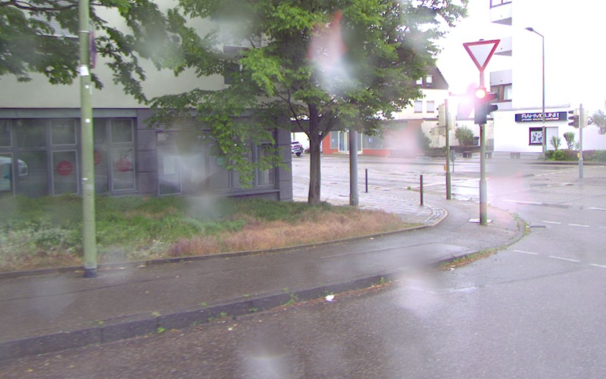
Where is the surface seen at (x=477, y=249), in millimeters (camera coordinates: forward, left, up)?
(8899, -2894, -942)

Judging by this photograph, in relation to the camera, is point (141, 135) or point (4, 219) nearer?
point (4, 219)

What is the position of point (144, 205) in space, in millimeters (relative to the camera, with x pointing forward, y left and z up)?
(10181, 3218, -309)

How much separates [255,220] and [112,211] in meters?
2.46

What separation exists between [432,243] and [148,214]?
4785 millimetres

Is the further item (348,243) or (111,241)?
(348,243)

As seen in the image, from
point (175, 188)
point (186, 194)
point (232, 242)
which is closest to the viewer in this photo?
point (232, 242)

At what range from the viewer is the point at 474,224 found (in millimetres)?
11909

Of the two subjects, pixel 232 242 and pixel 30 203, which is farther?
pixel 30 203

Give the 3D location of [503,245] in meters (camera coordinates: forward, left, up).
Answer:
(9.70, -3.60, -0.97)

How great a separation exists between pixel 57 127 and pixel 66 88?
935 mm

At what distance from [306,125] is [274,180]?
12.5 feet

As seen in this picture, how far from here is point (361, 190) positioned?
20006 mm

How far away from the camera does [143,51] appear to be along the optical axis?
857 centimetres

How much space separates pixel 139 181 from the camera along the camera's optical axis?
1228 cm

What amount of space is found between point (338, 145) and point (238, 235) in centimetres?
4967

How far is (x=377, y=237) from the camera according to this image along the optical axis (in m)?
9.15

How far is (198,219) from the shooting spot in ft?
27.6

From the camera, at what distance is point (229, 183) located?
13.9m

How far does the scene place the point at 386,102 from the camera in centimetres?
1092

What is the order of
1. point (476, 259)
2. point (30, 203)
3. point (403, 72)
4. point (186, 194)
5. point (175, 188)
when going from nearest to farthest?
point (476, 259) → point (30, 203) → point (403, 72) → point (186, 194) → point (175, 188)

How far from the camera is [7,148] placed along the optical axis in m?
10.5

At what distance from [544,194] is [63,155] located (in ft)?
53.1
